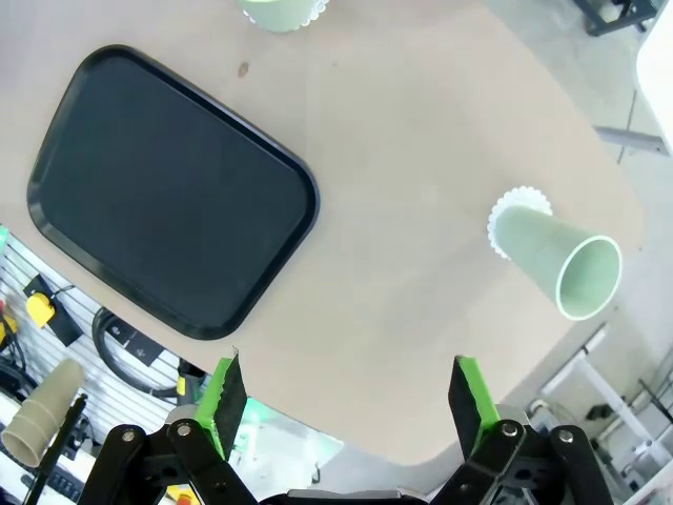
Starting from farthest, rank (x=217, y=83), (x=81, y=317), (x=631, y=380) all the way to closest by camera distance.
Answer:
1. (x=631, y=380)
2. (x=81, y=317)
3. (x=217, y=83)

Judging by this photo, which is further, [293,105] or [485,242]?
[485,242]

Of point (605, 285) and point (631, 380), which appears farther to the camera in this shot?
point (631, 380)

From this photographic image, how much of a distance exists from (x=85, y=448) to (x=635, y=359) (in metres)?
2.726

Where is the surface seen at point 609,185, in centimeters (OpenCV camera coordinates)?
(38.8, -11.3, 43.8)

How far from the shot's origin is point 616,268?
12.15 inches

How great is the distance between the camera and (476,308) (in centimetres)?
49.4

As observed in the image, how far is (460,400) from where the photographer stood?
123 millimetres

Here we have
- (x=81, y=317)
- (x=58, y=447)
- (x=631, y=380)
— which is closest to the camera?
(x=58, y=447)

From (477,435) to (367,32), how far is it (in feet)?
1.294

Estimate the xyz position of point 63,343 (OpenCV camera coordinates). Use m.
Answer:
(-0.550, 0.157, 0.617)

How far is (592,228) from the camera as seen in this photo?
0.461 metres

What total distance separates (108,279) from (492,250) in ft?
1.627

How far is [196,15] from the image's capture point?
0.332 metres

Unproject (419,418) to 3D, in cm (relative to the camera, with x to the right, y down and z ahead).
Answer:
(13.0, 24.4, 56.6)

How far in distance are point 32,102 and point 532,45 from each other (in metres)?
1.549

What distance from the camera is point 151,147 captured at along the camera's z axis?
383mm

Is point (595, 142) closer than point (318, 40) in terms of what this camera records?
No

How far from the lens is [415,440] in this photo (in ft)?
1.922

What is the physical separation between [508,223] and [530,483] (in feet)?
1.269

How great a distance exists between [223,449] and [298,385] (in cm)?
42.3

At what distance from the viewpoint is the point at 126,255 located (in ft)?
1.404

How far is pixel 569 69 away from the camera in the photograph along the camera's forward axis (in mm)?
1202
